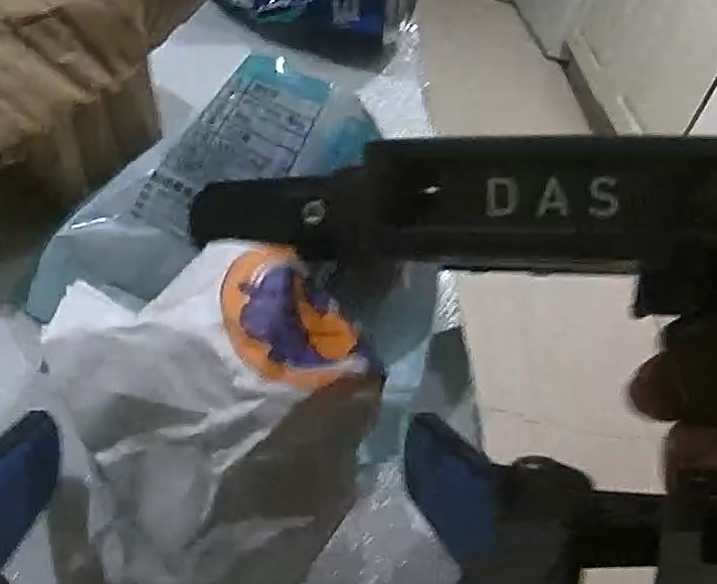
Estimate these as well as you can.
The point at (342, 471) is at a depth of 5.3 in.
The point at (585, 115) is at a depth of 90.4 in.
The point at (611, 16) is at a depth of 84.7 in.
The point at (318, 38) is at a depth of 14.0 in.
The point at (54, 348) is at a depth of 4.9 in.
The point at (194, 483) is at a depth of 4.7 in.
